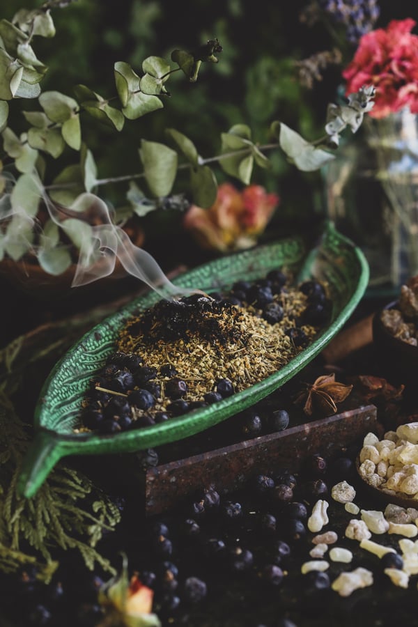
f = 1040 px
Q: How wide is the pink flower at [232, 218] from the gripper's point of view?
A: Roughly 5.6 centimeters.
Q: How wide should I open the fingers to get around the star anise pod at [325, 395]?
A: Roughly 2.0 centimeters.
Q: How far from the pink flower at [232, 218] is the star anise pod at [325, 395]?
A: Roughly 22.3 centimeters.
Q: Which one's further back, the pink flower at [232, 218] or the star anise pod at [325, 395]?
A: The pink flower.
